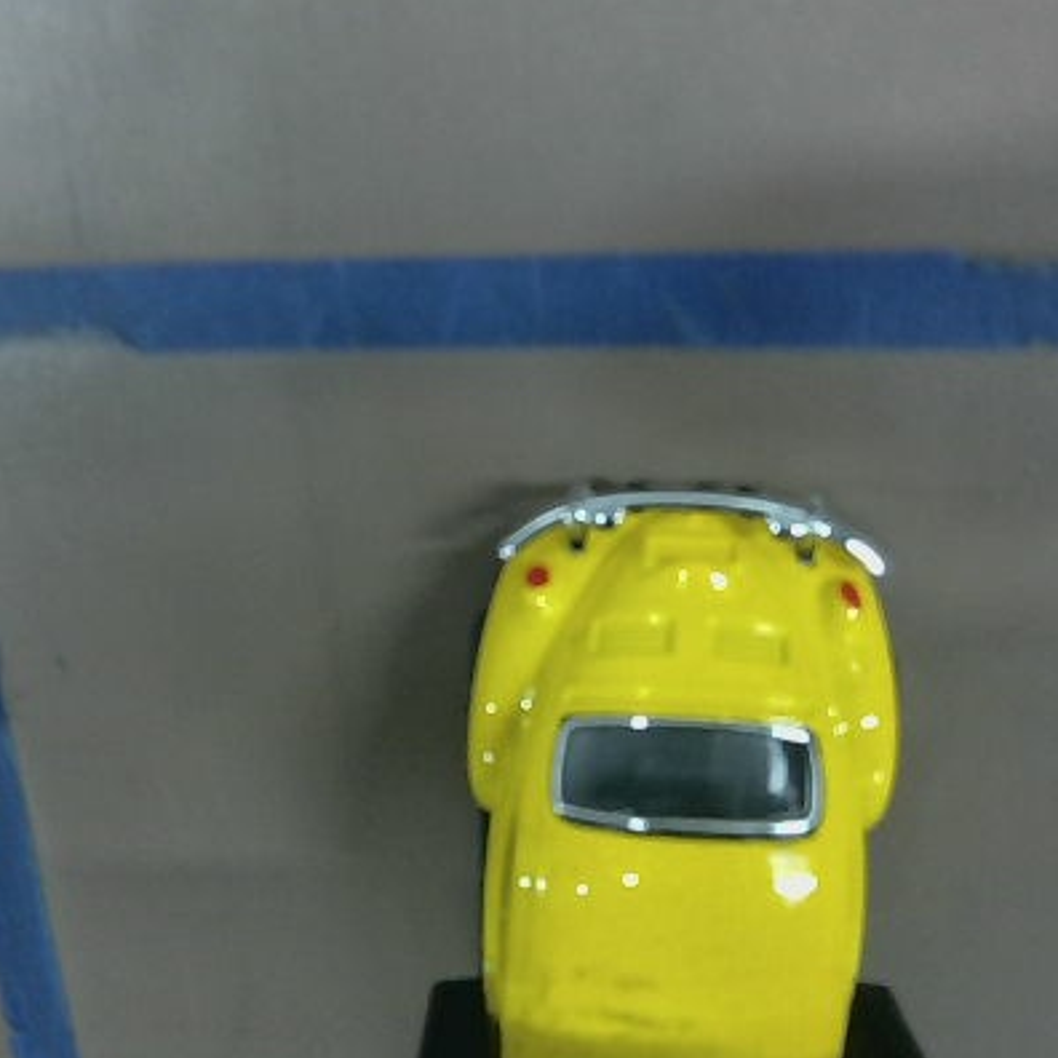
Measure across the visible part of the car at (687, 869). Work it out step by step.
True span ~ 4.1 cm
Edge pixels: (484, 869), (864, 869)
Span in pixels = 864 - 484 = 380 px
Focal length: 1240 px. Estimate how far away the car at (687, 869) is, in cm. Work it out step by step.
Distance = focal length * true span / span in pixels = 1240 * 4.1 / 380 = 13.4 cm
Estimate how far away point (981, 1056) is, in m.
0.17
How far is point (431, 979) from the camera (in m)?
0.17
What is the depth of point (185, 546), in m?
0.15
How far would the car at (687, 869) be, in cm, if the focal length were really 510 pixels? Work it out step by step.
Distance = focal length * true span / span in pixels = 510 * 4.1 / 380 = 5.5 cm
